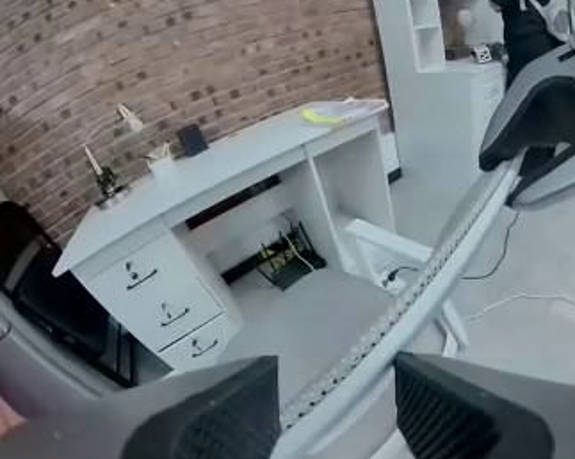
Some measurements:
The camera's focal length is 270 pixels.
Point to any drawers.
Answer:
(171, 296)
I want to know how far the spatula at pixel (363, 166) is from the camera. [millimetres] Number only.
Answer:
Can't see any spatula
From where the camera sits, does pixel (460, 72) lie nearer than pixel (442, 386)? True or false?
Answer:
False
